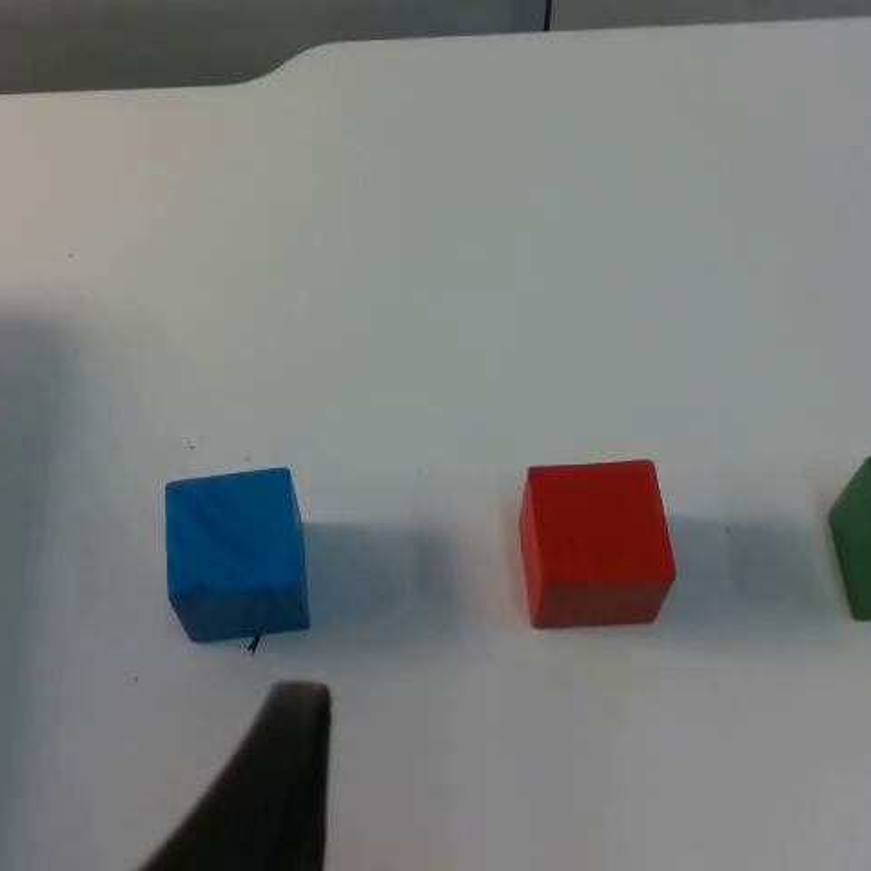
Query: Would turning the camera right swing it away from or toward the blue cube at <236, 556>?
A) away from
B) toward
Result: A
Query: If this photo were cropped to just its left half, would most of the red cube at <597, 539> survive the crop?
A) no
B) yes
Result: A
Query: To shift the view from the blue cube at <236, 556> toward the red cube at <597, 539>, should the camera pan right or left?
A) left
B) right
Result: B
